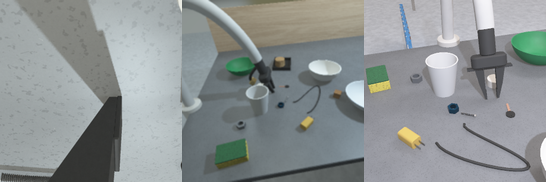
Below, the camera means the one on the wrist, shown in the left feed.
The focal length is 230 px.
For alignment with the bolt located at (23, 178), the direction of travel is left.
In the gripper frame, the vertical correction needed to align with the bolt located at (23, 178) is 5.9 cm down.
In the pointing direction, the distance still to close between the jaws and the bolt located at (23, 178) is 1.0 cm.
